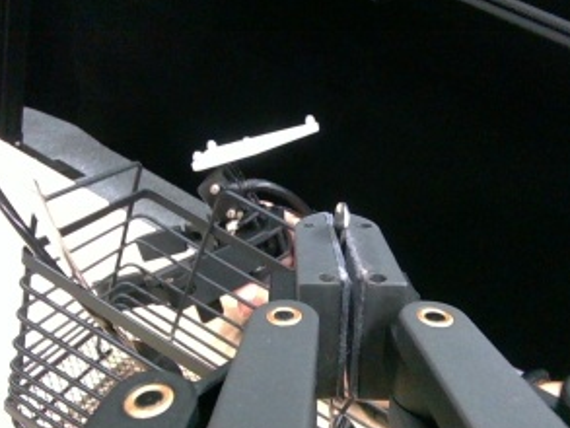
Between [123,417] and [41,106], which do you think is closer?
[123,417]

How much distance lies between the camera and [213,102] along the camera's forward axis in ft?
4.234

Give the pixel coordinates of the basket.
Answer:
(78, 308)

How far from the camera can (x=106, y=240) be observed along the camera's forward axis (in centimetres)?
38.4

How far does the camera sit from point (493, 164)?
3.458 feet

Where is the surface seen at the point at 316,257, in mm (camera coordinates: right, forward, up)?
(7, 94, -10)

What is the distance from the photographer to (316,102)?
3.852 ft

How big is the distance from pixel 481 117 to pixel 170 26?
2.967ft

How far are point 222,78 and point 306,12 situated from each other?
31.0 cm

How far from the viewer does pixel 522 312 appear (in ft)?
3.777

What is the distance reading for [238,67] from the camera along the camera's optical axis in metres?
1.219

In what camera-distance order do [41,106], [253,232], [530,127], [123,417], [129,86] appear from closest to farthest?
[123,417] → [253,232] → [530,127] → [129,86] → [41,106]

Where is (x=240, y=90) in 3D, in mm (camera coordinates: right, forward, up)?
(-130, 1245, 361)

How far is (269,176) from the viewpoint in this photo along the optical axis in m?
1.301

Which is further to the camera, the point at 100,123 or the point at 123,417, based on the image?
the point at 100,123

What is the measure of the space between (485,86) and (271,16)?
577 millimetres

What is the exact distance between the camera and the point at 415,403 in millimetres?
69

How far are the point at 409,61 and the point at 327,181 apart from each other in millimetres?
393
